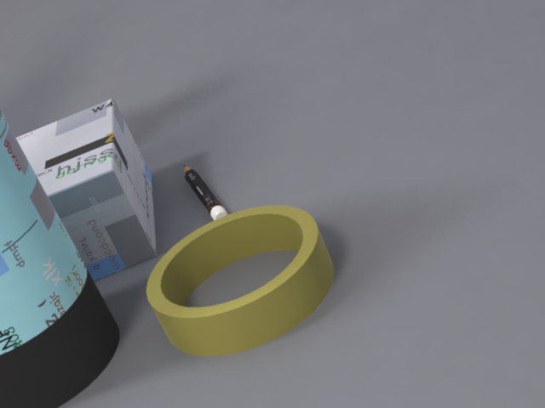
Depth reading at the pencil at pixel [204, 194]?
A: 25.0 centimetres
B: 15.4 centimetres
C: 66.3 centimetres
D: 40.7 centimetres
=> C
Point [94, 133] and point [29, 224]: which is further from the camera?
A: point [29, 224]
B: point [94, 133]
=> B
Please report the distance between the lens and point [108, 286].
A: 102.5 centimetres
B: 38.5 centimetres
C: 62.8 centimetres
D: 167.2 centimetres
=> C
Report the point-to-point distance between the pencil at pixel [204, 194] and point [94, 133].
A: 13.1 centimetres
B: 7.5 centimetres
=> B
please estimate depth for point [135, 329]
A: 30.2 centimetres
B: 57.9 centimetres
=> B
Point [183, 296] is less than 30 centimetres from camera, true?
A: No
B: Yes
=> A
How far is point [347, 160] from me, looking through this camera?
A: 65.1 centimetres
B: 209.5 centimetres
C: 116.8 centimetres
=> A
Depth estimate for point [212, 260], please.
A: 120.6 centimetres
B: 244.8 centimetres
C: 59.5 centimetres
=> C
